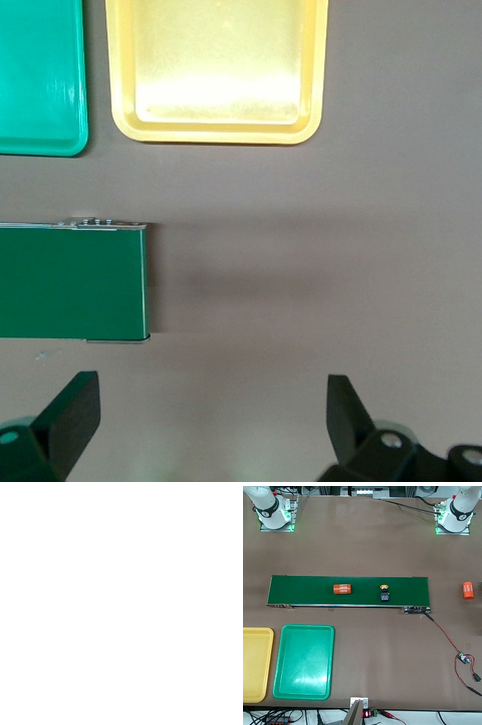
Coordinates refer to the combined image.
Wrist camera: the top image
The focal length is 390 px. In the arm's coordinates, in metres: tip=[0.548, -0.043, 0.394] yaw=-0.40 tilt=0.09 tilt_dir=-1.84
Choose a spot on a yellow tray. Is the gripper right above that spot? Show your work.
Yellow tray: at (220, 70)
Spot straight below the gripper: (228, 228)
Offset right in the image ≈ -0.006 m
Offset up in the image ≈ 0.208 m
Image right, in the arm's axes = (cos(yaw), sin(yaw)) = (cos(-0.40), sin(-0.40)) = (0.921, -0.389)
Image up, in the arm's axes = (-sin(yaw), cos(yaw)) = (0.389, 0.921)
Move = offset right · image right + offset up · image up = -0.006 · (0.921, -0.389) + 0.208 · (0.389, 0.921) = (0.075, 0.194) m
Target = tip + move = (0.548, -0.043) + (0.075, 0.194) = (0.623, 0.151) m
Distance to move = √(0.075² + 0.194²) = 0.208 m
Lined up (within 0.02 m)? 0.208 ≥ 0.02, so no
